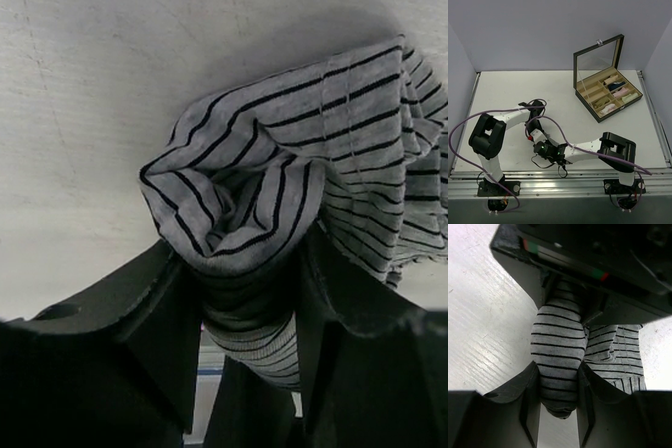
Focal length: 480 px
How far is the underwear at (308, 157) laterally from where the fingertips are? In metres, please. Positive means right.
0.015
